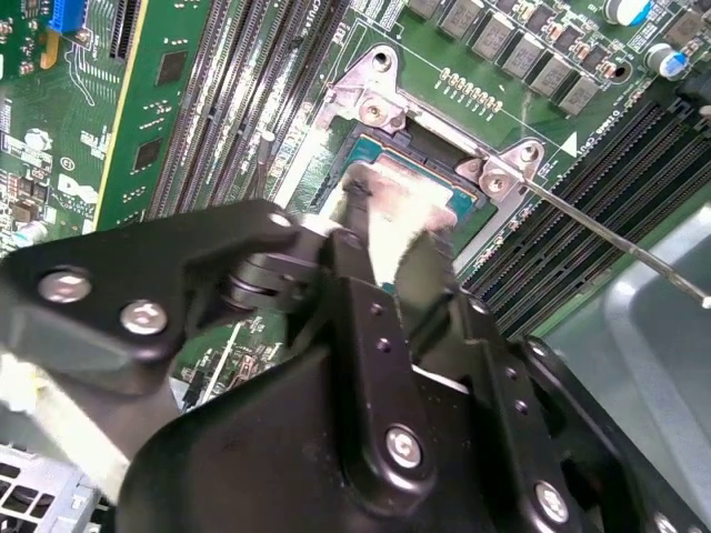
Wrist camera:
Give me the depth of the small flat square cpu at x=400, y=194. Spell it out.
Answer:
Fifteen centimetres.
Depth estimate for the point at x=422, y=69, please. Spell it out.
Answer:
Thirteen centimetres.
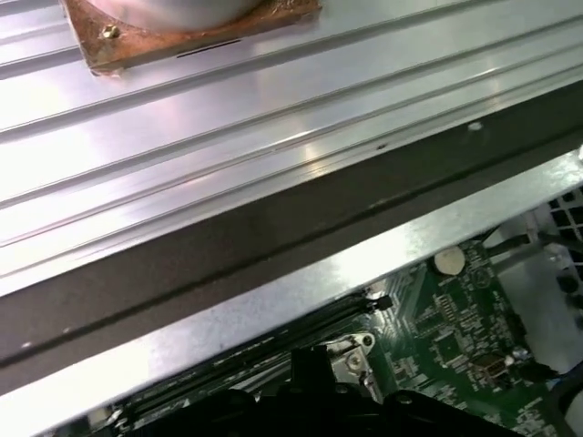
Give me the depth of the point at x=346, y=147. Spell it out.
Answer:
Twenty-four centimetres.
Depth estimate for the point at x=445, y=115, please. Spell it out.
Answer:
Twenty-six centimetres.
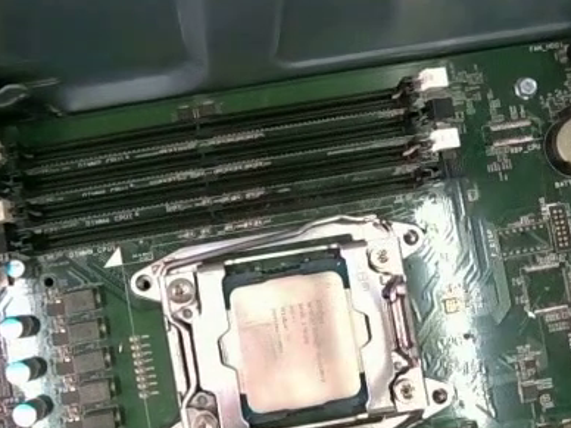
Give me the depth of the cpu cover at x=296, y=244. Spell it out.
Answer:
Twenty centimetres.
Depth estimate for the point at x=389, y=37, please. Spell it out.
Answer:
Twenty centimetres.
